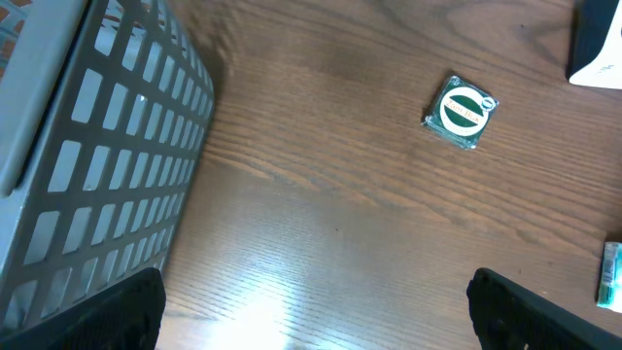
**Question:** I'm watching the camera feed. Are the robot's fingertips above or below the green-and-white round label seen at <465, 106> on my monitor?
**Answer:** Below.

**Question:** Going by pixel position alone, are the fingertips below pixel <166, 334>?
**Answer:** No.

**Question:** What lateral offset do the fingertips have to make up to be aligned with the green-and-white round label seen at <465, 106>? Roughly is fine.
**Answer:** Right 17 cm.

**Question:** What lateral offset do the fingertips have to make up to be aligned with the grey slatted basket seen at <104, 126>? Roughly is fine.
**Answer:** Left 12 cm.

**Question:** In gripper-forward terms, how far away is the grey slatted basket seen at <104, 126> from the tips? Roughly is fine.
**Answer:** Around 10 cm.

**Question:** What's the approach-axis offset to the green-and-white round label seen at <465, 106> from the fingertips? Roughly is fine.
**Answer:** Around 29 cm.

